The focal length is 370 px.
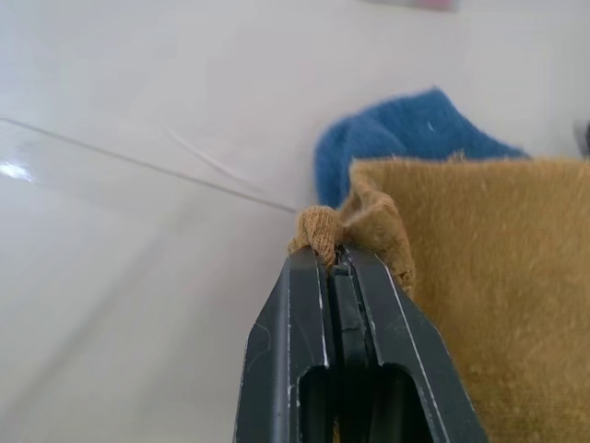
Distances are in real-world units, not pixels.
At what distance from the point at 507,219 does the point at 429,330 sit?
0.195ft

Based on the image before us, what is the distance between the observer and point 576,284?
9.7 cm

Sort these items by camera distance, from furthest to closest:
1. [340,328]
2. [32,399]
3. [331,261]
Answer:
[32,399], [331,261], [340,328]

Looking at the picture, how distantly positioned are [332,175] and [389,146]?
1.01 inches

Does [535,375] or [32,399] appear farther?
[32,399]

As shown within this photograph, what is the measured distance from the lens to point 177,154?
20.3 cm

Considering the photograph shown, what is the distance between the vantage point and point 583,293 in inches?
3.79

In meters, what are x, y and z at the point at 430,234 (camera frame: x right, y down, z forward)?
(0.040, 0.004, 0.101)

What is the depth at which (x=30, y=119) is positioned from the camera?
9.22 inches

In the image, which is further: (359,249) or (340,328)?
(359,249)

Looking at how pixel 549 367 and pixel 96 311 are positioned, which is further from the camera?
pixel 96 311

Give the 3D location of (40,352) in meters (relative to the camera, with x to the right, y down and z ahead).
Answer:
(-0.097, 0.051, 0.140)

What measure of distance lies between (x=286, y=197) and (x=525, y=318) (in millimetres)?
112

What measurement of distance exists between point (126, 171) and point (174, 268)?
7.4 centimetres

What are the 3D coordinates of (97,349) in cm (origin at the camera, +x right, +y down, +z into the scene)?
(-7.4, 4.9, 13.8)

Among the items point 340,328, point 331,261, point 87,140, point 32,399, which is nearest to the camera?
point 340,328

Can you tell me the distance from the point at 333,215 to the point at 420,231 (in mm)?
28

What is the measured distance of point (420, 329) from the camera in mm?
61

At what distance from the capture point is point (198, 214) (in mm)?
176

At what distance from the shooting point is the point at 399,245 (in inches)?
3.54

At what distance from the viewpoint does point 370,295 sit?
2.62 inches

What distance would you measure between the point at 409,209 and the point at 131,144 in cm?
17.2

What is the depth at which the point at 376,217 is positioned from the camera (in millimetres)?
89
